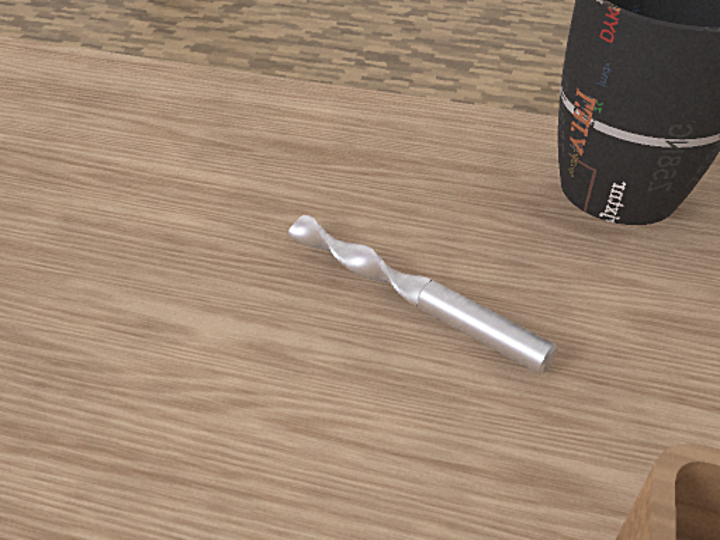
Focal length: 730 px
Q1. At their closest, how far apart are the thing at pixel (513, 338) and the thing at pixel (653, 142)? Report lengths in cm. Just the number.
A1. 8.1

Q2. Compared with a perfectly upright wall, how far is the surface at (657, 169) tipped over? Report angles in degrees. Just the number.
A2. 9

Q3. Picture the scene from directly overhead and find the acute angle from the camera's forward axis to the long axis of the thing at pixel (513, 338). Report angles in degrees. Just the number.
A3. 53

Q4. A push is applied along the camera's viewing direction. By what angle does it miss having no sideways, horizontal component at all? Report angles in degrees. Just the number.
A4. 49

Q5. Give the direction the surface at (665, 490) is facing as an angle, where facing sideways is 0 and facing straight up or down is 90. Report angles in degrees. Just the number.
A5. 90

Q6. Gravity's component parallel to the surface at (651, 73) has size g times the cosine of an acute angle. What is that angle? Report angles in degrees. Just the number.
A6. 2

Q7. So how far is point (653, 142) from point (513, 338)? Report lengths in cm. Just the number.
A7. 9.5

